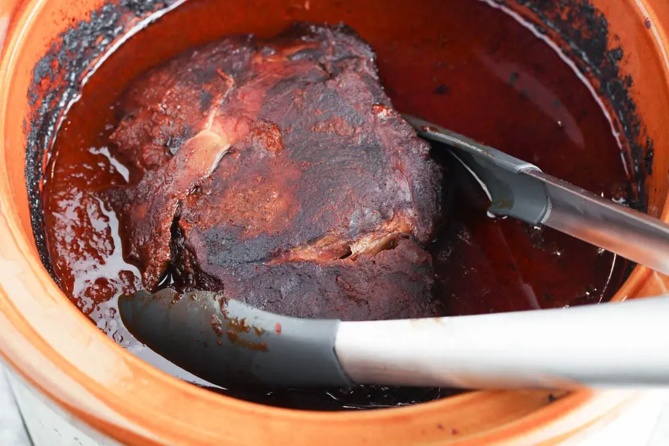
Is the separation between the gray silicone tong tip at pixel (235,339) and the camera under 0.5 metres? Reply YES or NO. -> YES.
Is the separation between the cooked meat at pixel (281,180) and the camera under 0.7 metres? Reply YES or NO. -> YES.
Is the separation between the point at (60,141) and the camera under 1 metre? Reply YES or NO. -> YES.
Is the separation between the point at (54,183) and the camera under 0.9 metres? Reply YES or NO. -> YES.
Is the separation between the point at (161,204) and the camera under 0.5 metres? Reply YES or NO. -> YES.
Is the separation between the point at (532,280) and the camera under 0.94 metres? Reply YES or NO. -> YES.
